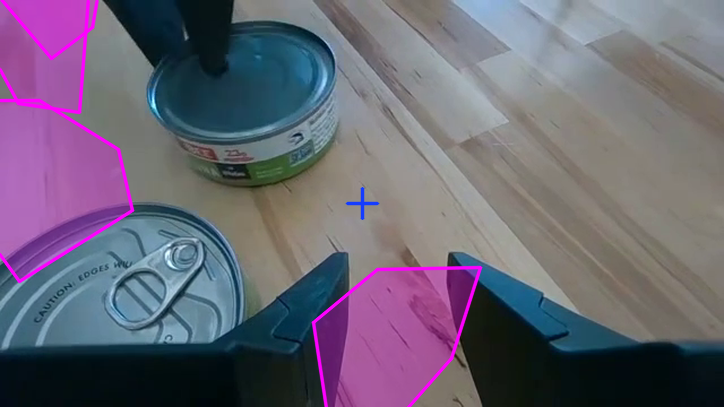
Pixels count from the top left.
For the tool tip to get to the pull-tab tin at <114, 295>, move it 0.09 metres left, 0.01 metres down and 0.00 metres forward.
